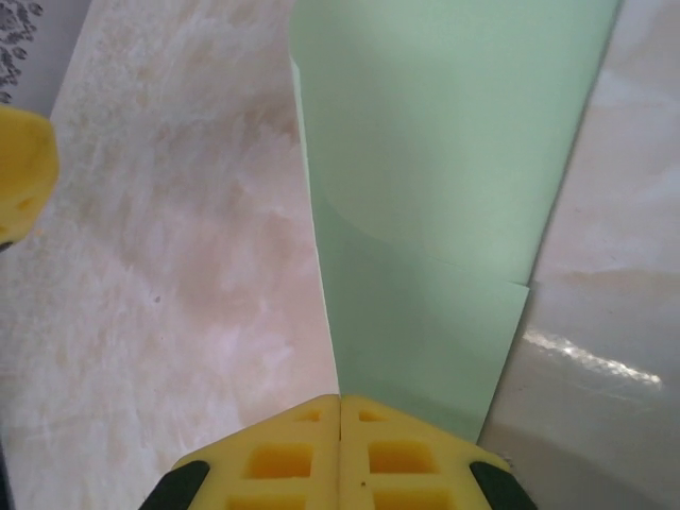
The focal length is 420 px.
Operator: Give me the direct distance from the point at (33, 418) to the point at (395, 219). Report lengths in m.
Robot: Just about 0.302 metres.
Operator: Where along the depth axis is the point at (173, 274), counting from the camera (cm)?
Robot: It's about 20.2 centimetres away.
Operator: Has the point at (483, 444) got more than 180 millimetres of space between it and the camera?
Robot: nope
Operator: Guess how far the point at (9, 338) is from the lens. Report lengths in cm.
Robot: About 37.3 centimetres from the camera.
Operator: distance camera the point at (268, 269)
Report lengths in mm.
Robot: It's 156 millimetres away.
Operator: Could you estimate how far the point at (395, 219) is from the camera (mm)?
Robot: It's about 124 millimetres away.
